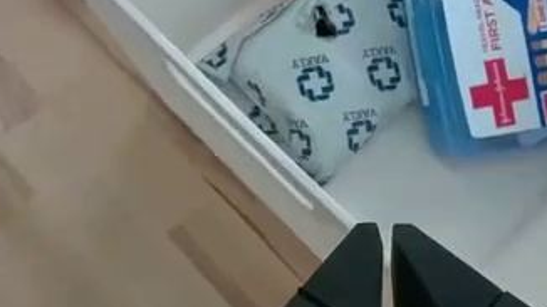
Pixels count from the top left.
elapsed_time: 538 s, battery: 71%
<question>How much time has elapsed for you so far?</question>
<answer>The elapsed time is 538 s.</answer>
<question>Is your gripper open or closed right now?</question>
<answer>My gripper looks almost closed, with only a narrow gap between its fingers.</answer>
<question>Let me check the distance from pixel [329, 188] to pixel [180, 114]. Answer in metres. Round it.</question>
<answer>around 0.12 meters</answer>
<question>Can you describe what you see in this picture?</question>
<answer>I see an open white drawer holding a white pouch with a dark blue cross pattern and a blue first-aid case, with a brown wood-look surface beside it and my black gripper at the bottom.</answer>
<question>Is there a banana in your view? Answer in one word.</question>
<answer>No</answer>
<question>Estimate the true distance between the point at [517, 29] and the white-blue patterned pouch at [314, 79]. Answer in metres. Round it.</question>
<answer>around 0.14 meters</answer>
